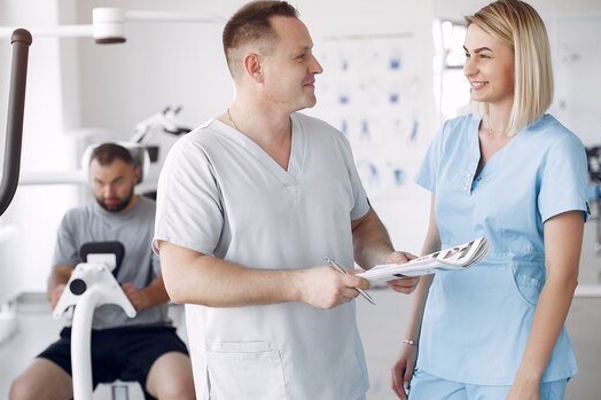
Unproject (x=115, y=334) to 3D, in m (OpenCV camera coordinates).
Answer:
(-0.61, 0.44, 3.03)

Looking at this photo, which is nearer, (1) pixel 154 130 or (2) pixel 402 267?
(2) pixel 402 267

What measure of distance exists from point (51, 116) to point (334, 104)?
1946 millimetres

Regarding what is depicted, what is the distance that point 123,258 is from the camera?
316 centimetres

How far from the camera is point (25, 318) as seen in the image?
5.72 metres

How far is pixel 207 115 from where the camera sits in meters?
6.68

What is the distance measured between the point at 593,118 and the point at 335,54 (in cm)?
186

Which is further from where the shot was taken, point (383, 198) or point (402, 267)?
point (383, 198)

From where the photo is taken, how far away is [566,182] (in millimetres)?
1770

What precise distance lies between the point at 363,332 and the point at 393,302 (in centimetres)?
86

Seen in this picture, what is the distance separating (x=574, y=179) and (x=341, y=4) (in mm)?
4880

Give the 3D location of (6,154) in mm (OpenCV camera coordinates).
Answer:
(-558, -87, 1755)

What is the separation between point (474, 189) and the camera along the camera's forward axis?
1912 mm

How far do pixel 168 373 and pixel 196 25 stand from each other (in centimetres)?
426

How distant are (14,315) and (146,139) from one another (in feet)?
4.49

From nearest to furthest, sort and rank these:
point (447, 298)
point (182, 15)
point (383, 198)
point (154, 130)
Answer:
1. point (447, 298)
2. point (182, 15)
3. point (154, 130)
4. point (383, 198)

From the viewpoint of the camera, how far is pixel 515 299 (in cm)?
186

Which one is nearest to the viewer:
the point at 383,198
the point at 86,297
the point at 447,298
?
the point at 447,298

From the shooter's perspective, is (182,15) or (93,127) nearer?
(182,15)

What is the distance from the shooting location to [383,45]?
6461 millimetres

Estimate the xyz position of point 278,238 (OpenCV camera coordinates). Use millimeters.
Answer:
(-43, 75, 1791)

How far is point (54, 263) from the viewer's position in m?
3.21

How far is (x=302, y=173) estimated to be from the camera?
185 centimetres
